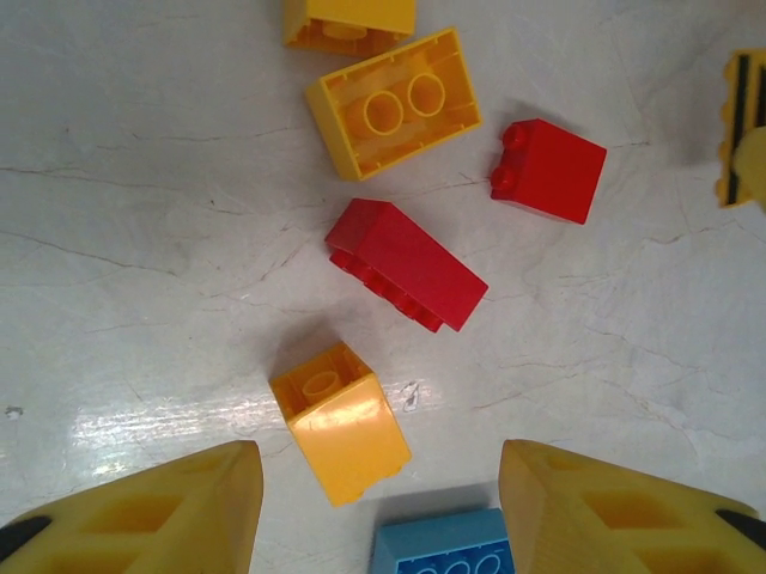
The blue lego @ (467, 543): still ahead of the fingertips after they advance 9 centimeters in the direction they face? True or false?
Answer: false
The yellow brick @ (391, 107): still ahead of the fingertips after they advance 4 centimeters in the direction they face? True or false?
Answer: true
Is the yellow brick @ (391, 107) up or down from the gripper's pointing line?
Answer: up
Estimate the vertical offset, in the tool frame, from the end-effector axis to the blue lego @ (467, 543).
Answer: 110 millimeters down
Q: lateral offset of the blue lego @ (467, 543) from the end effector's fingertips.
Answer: 38 millimeters to the right
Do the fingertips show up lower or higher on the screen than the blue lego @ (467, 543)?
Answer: higher
